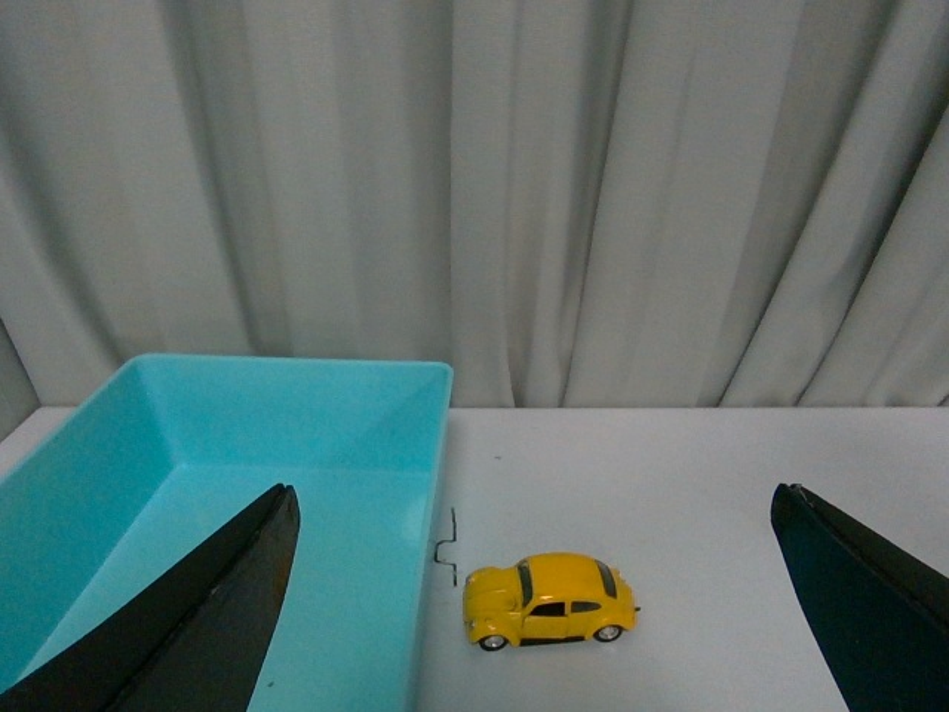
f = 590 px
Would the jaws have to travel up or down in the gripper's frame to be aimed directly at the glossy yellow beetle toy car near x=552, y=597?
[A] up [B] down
B
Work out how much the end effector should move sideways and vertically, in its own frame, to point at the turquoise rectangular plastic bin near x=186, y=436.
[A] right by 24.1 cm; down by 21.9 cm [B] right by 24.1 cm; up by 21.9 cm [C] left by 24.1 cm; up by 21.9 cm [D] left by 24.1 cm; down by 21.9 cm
D
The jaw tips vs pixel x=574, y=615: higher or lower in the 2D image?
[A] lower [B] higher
B
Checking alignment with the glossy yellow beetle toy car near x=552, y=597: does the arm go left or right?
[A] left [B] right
B
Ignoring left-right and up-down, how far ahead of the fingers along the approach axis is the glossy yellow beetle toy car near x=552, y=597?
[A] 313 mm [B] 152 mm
B
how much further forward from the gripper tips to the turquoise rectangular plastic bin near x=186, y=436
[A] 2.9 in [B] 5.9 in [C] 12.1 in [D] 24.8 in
C
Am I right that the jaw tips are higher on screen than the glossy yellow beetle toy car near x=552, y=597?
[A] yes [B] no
A
